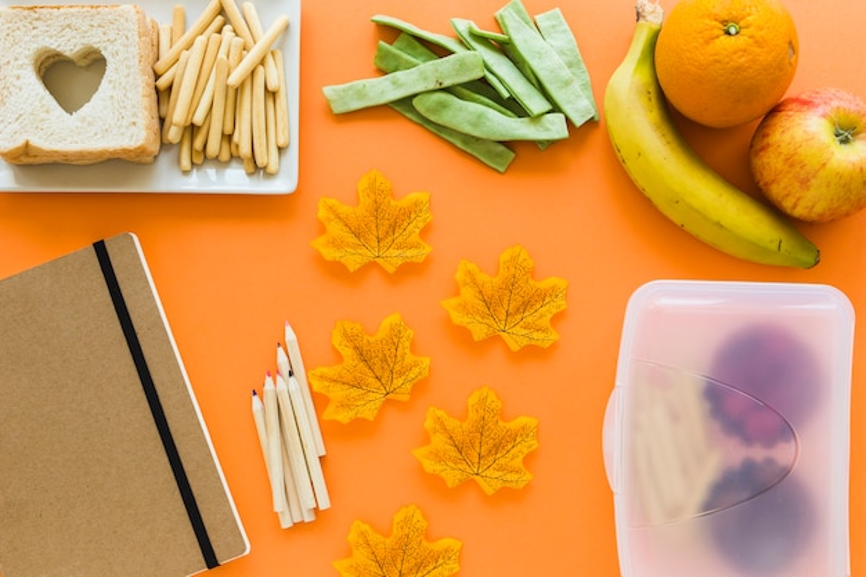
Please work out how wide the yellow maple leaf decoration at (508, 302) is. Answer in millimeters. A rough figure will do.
73
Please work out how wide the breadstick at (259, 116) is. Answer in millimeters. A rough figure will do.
7
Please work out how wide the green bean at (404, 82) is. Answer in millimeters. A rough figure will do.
15
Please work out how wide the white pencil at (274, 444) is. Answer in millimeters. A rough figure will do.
8
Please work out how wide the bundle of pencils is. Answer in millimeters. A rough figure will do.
38
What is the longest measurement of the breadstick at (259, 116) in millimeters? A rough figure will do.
61
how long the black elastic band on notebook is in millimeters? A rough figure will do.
208
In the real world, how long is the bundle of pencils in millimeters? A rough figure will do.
118
